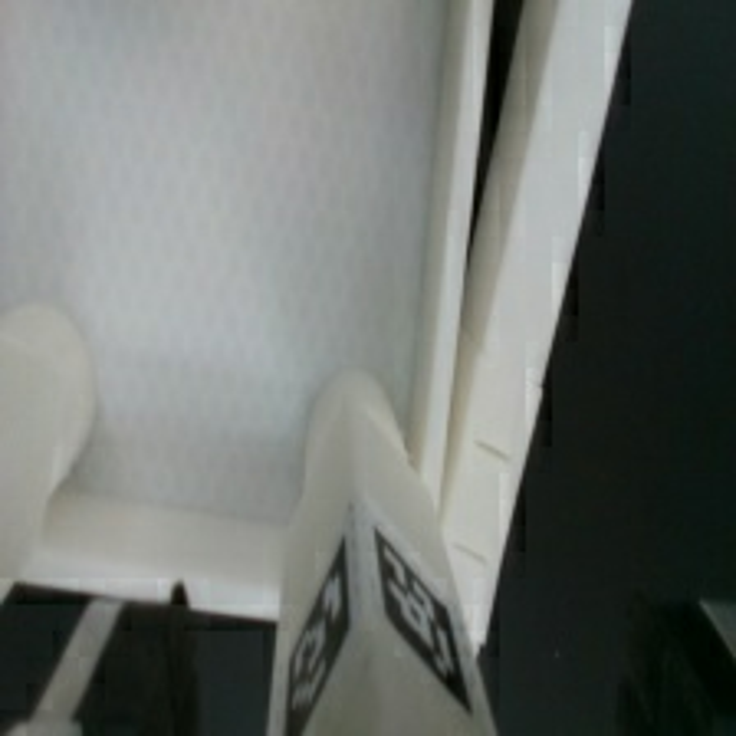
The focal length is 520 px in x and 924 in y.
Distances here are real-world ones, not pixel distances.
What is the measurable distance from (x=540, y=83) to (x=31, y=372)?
150mm

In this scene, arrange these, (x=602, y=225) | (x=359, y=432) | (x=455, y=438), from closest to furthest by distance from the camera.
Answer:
(x=359, y=432)
(x=455, y=438)
(x=602, y=225)

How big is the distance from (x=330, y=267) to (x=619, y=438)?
0.12 metres

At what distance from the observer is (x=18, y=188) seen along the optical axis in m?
0.16

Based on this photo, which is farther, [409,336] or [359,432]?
[409,336]

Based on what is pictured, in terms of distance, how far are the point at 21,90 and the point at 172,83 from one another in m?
0.04

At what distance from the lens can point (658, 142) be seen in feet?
0.60

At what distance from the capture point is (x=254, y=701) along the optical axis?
0.20 meters

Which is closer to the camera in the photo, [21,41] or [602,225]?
[21,41]

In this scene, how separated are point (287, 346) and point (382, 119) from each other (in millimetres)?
53

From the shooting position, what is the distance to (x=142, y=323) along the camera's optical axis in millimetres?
170

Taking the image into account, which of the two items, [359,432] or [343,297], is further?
[343,297]

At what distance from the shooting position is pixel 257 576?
160mm

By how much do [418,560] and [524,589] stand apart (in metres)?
0.10

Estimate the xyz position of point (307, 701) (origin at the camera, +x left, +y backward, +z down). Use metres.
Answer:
(0.012, -0.092, 0.034)

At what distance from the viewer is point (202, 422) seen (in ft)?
0.58

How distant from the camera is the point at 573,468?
19.6 centimetres

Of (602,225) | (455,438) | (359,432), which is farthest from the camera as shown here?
(602,225)

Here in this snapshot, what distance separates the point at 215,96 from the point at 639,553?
0.598ft

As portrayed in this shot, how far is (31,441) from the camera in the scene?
0.450 feet

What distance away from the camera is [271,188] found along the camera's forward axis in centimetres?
16.8

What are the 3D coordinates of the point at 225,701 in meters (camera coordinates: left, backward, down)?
(0.055, -0.195, 0.071)

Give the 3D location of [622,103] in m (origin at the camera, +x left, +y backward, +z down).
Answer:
(-0.086, -0.179, -0.050)
